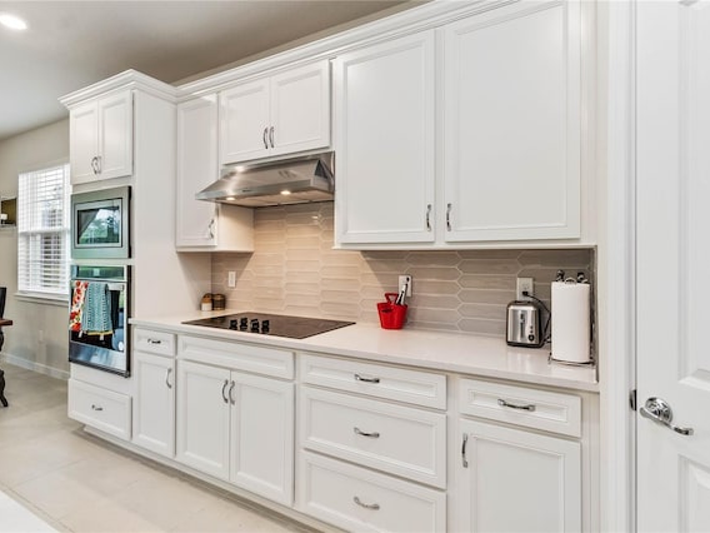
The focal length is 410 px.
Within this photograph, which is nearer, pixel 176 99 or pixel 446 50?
pixel 446 50

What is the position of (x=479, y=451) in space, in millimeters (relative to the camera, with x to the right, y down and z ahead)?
(464, 688, 1515)

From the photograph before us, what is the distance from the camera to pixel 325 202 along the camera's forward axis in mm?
2618

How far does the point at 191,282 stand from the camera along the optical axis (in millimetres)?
3014

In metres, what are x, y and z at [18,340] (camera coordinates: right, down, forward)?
(-4.06, 0.90, 4.93)

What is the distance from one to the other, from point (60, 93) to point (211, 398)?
3.34 m

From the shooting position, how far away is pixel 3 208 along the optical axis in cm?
497

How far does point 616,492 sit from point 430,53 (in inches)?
72.5

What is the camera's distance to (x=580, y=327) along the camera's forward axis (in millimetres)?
1520

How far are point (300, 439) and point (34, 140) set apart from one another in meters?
4.93

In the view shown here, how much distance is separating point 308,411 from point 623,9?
187 cm

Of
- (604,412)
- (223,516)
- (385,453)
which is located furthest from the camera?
(223,516)

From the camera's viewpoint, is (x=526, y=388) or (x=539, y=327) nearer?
(x=526, y=388)

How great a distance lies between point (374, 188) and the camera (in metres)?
2.04

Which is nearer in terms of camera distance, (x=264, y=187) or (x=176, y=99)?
(x=264, y=187)

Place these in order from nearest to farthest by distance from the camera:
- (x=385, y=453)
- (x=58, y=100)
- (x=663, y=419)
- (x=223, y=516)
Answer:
(x=663, y=419)
(x=385, y=453)
(x=223, y=516)
(x=58, y=100)

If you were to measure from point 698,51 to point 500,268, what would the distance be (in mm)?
1198

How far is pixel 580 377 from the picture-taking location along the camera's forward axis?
4.51 feet

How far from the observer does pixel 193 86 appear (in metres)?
2.72

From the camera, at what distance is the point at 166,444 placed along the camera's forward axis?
8.01ft

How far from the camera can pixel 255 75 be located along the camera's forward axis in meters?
2.43

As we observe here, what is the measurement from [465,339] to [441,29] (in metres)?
1.46

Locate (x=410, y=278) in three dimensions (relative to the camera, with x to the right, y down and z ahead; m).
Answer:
(0.32, 0.07, 2.32)
